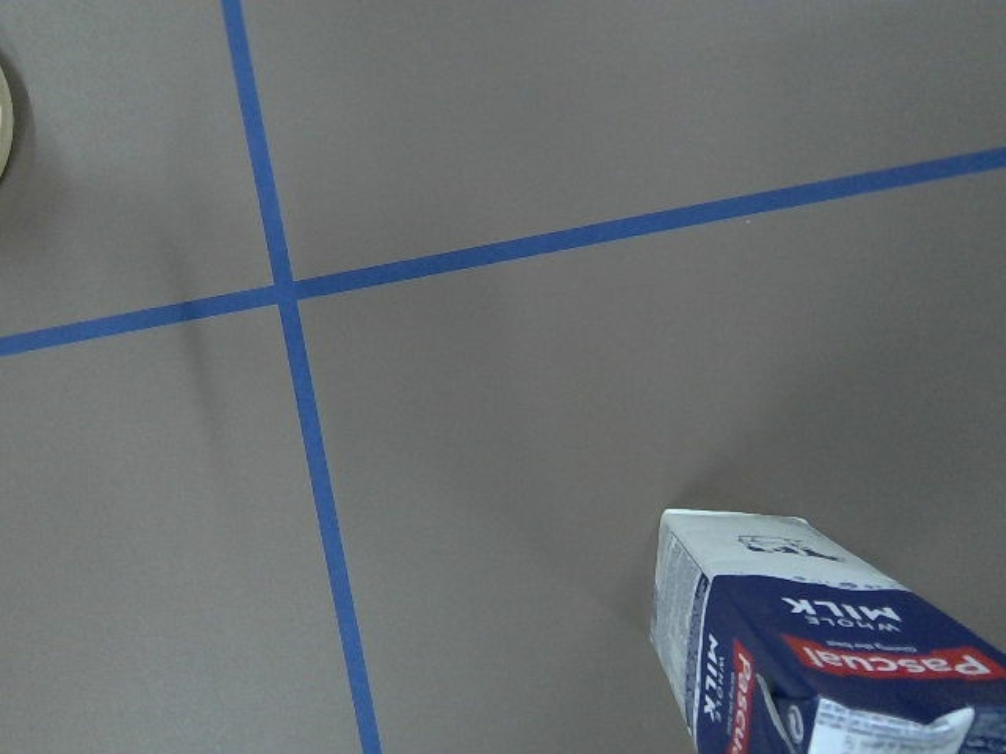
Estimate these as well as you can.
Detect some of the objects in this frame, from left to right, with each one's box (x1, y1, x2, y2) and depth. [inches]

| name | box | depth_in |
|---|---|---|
| round beige object | [0, 69, 14, 176] | 14.9 |
| milk carton | [651, 511, 1006, 754] | 8.7 |

